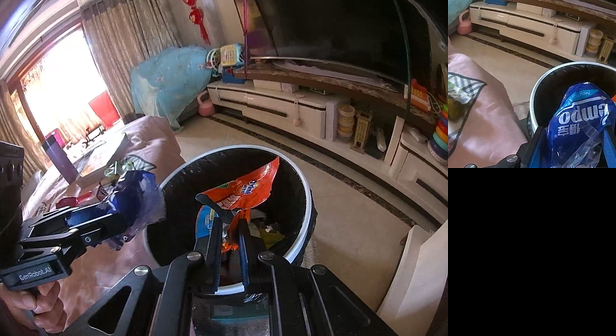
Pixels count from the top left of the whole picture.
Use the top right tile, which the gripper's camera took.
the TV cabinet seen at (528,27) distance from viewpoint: 0.994 metres.
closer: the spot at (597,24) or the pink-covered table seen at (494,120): The pink-covered table seen at (494,120).
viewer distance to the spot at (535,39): 1.017 metres.
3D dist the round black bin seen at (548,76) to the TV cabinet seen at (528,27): 0.849 metres.
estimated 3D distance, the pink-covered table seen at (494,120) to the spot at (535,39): 0.900 metres.
